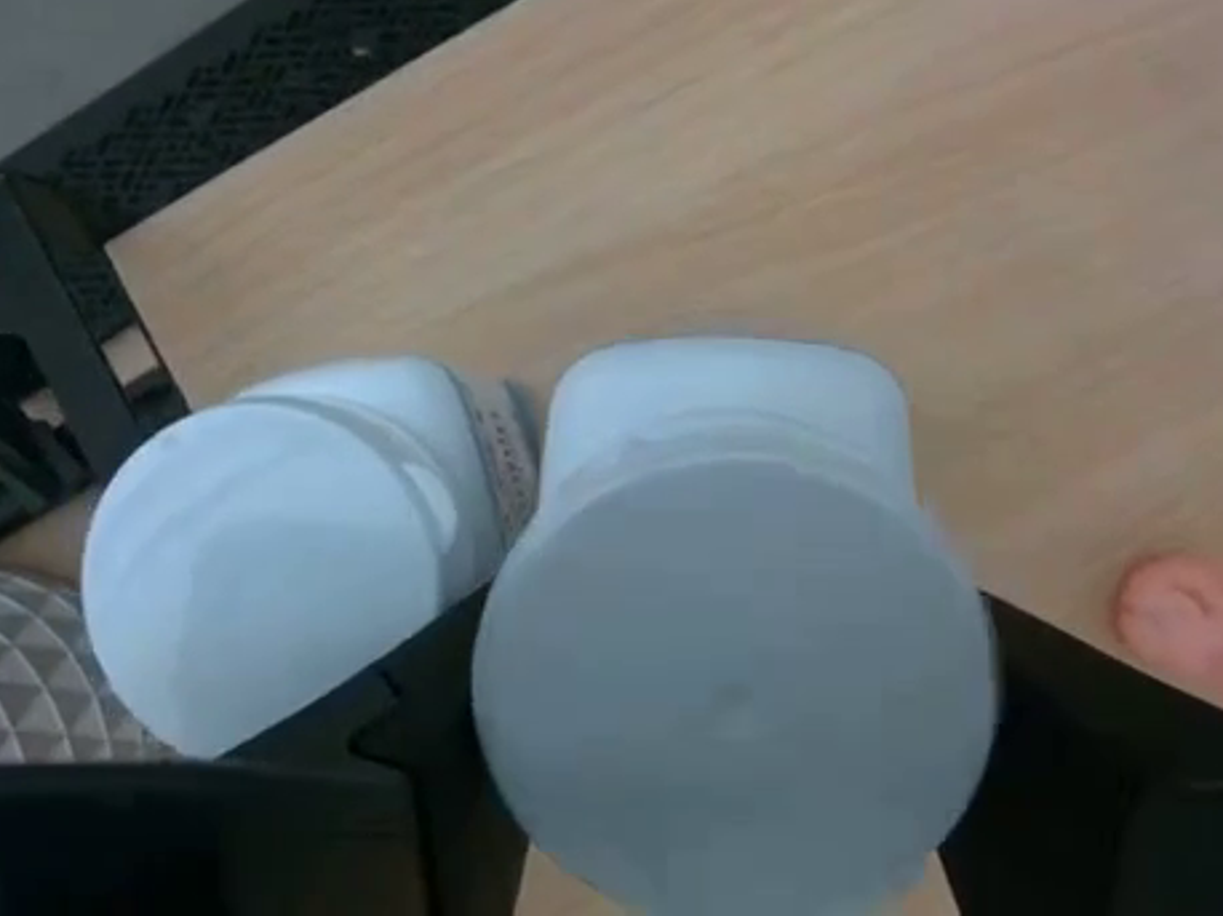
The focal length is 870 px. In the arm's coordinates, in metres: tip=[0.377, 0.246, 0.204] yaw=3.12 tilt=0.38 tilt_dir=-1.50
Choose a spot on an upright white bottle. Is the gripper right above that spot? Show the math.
Upright white bottle: pixel (732, 650)
Going straight down, the gripper lands at: (713, 595)
Gap right in the image: about -0.001 m
Gap up in the image: about 0.002 m
Image right, in the arm's axes = (cos(yaw), sin(yaw)) = (cos(3.12), sin(3.12)) = (-1.000, 0.022)
Image up, in the arm's axes = (-sin(yaw), cos(yaw)) = (-0.022, -1.000)
Move = gap right * image right + gap up * image up = -0.001 * (-1.000, 0.022) + 0.002 * (-0.022, -1.000) = (0.001, -0.002) m
Goal = tip + move = (0.377, 0.246) + (0.001, -0.002) = (0.378, 0.244) m
Distance to move = sqrt(0.001^2 + (-0.002)^2) = 0.002 m
Lined up (within 0.02 m)? 0.002 < 0.02, so yes
